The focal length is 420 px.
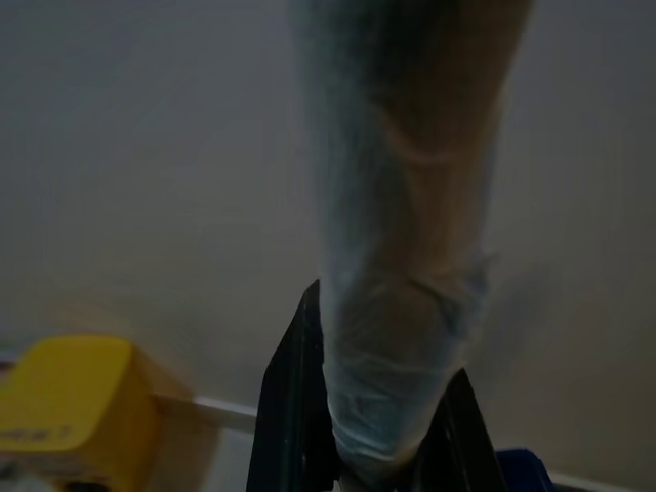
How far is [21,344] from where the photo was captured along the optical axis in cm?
88.5

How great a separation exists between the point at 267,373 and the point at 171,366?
2.629 feet

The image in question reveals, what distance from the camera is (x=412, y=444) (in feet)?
0.21

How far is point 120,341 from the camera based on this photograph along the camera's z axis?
2.558 feet

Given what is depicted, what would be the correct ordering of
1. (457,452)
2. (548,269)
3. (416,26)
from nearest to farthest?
(416,26), (457,452), (548,269)

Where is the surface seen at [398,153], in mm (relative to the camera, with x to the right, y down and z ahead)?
(7, -10, 46)

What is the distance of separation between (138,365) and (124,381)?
43 millimetres

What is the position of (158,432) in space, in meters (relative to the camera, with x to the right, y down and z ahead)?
(-0.370, 0.398, 0.879)

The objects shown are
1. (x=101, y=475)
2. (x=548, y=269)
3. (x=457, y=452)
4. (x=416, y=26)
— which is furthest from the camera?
(x=101, y=475)

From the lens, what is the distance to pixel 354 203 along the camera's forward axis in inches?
2.01

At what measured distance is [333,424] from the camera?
0.07 metres

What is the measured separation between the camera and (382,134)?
4.6cm

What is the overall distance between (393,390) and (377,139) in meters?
0.03

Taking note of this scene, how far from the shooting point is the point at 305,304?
0.08 m

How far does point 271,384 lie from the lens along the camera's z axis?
0.07 metres

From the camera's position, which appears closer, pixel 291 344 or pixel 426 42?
pixel 426 42

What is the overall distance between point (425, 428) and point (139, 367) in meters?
0.87

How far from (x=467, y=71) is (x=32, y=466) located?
97.8cm

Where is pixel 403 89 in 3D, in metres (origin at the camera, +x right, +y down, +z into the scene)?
(0.007, -0.016, 0.043)

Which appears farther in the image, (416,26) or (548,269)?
(548,269)

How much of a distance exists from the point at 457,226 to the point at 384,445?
0.112 ft

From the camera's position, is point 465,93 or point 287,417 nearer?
point 465,93

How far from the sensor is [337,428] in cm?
6.3
